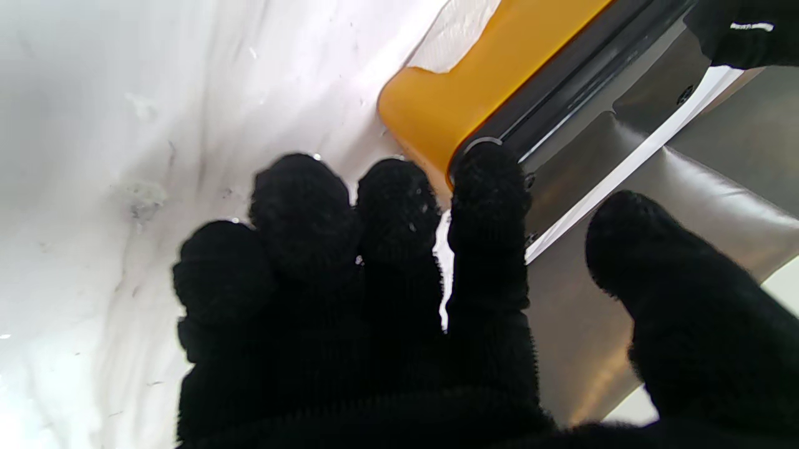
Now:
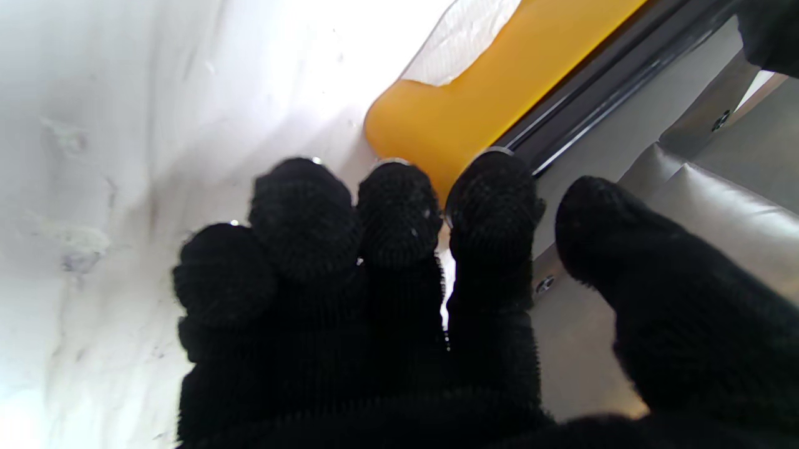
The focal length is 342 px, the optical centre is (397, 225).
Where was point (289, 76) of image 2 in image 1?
[314, 61]
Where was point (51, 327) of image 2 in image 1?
[116, 265]
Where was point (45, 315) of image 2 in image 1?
[112, 255]
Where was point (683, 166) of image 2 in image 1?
[660, 148]
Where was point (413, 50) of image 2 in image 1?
[416, 40]
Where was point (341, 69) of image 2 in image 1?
[356, 56]
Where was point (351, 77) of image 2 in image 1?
[364, 63]
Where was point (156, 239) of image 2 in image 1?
[202, 195]
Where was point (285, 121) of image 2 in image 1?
[309, 99]
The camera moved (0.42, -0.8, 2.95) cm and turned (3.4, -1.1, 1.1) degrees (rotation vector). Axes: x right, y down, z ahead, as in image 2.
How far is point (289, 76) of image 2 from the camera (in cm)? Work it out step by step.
Same point in image 1: (314, 61)
Lens distortion: small
Without the rotation = (314, 61) rotated by (-3.4, 1.1, -1.1) degrees = (320, 87)
Parallax in x = 320 − 289 = 31 px
Pixels from centre = 320 − 397 = -77 px
Depth = (focal length × move right − pixels from centre × move ahead) / parallax = (342 × 0.42 − (-77) × 2.95) / 31 = (143.64 − (-227.15)) / 31 = 370.79 / 31 = 12.0 cm
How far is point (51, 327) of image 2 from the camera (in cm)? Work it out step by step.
Same point in image 1: (116, 265)
Lens distortion: small
Without the rotation = (116, 265) rotated by (-3.4, 1.1, -1.1) degrees = (125, 290)
Parallax in x = 125 − 51 = 74 px
Pixels from centre = 125 − 397 = -272 px
Depth = (focal length × move right − pixels from centre × move ahead) / parallax = (342 × 0.42 − (-272) × 2.95) / 74 = (143.64 − (-802.4)) / 74 = 946.04 / 74 = 12.8 cm
